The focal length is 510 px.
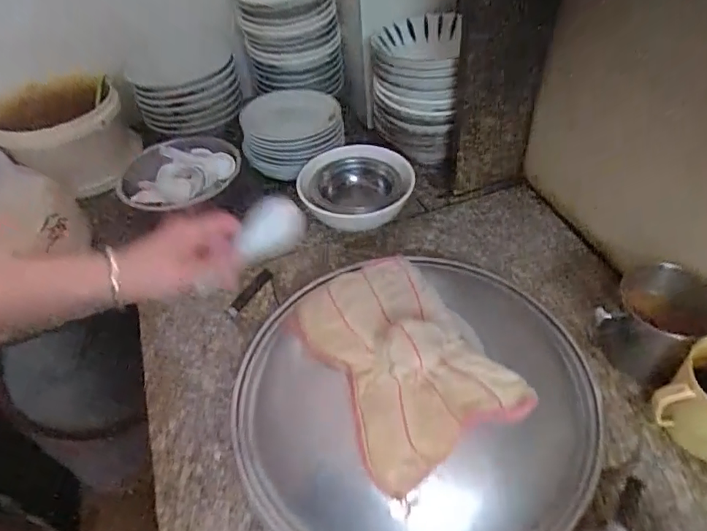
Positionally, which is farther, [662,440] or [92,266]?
[662,440]

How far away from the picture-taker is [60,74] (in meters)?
0.960

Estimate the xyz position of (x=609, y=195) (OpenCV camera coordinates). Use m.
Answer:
(0.502, -0.137, 1.001)

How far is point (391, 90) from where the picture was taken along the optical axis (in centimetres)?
85.9

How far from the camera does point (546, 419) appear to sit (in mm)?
630

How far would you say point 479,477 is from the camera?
456 mm

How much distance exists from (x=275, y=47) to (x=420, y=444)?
2.333ft

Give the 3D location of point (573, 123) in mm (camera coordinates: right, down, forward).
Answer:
(359, -231, 832)

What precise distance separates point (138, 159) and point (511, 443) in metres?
0.769

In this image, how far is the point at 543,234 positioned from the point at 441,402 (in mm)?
434

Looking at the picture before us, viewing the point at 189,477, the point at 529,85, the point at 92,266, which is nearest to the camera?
the point at 92,266

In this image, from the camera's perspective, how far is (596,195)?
100.4cm

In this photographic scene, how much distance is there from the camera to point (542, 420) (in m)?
0.632

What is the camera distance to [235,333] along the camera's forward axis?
0.689 m

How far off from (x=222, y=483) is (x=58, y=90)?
0.791 m

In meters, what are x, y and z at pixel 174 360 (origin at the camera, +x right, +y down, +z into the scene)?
(-0.231, 0.123, 0.667)

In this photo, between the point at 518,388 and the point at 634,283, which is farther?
the point at 634,283

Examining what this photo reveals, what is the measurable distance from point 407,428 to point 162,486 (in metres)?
0.291

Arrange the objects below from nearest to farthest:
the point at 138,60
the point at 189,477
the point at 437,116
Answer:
the point at 189,477 < the point at 437,116 < the point at 138,60

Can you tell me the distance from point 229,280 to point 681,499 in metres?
0.493

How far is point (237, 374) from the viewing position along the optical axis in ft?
2.105

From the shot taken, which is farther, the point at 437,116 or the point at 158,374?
the point at 437,116

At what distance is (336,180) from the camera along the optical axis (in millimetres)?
867
